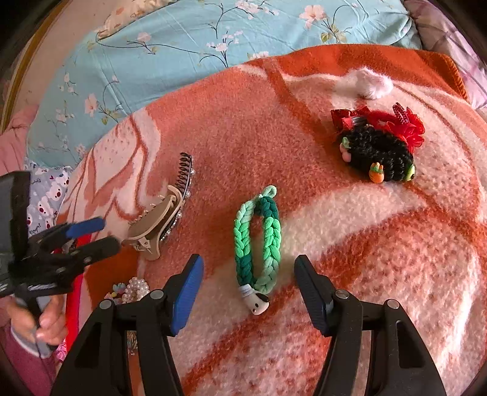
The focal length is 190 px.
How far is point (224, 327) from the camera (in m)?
0.12
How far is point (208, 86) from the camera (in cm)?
29.5
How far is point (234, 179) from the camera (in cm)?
18.9
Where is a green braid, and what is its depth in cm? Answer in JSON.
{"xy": [262, 204], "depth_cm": 14.0}
